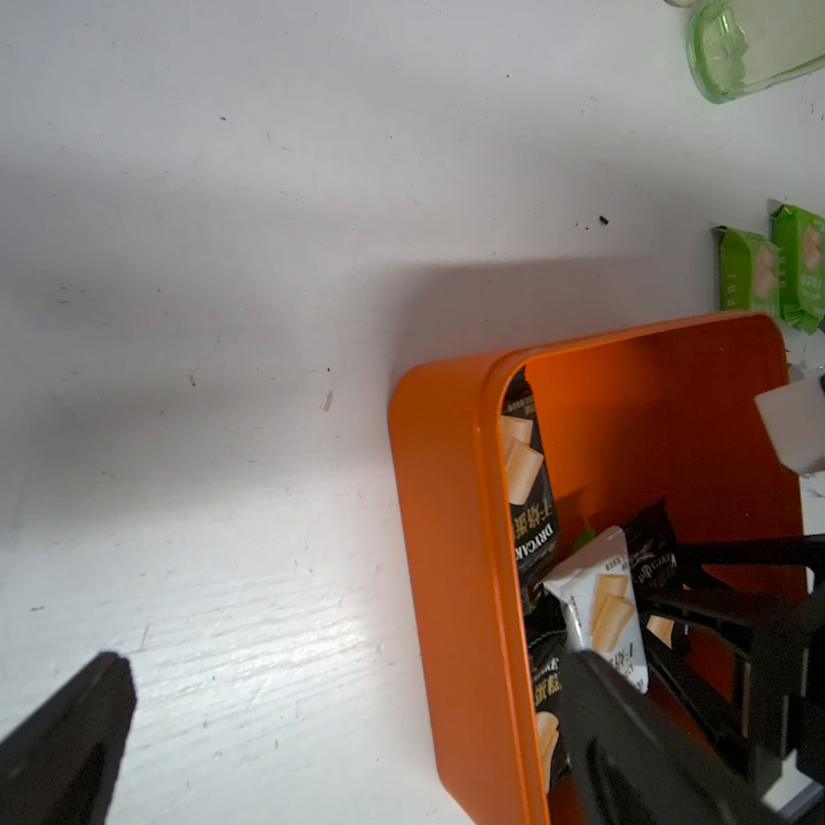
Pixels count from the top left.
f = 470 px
> from the fingertips, is the white packet at pixel (590, 583) under 300 millimetres away
Answer in JSON.
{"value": true}
> Estimate the distance between the fingertips and the green packet at pixel (798, 227). (Unit: millimetres) Answer in JSON.
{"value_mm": 416}
